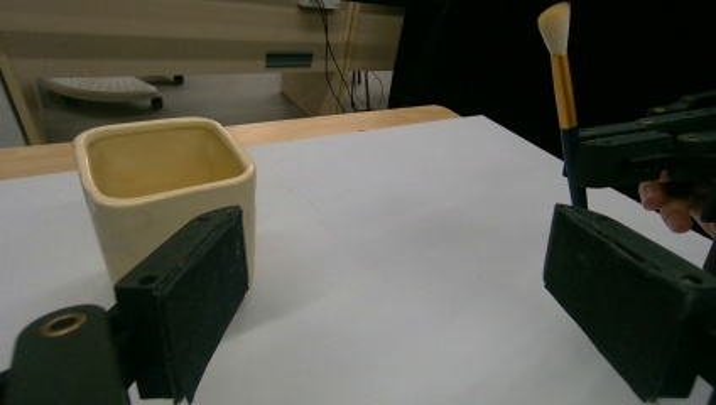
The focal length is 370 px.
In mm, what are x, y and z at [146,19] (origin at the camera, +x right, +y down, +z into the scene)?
(-674, -585, 1160)

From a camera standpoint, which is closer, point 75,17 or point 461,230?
point 461,230

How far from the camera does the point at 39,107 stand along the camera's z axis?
4.524 feet

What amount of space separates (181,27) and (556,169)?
4.085 ft

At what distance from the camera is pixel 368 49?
1.70 metres

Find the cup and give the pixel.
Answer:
(164, 191)

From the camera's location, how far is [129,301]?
0.199ft

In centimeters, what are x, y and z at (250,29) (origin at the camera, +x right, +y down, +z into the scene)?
(-39.5, -64.3, 135.5)

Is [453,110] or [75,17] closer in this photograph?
[75,17]

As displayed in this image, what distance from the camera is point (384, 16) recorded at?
5.386ft

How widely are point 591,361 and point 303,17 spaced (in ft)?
4.90

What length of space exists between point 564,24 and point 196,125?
213 mm

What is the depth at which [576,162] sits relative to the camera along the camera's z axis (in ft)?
0.58

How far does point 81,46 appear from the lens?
1.11m

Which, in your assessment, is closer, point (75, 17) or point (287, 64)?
point (75, 17)

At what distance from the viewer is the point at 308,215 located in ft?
1.16

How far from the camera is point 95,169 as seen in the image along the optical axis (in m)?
0.21

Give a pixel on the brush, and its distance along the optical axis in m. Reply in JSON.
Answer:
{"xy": [561, 76], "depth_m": 0.162}

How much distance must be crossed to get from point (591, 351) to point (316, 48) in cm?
152.4
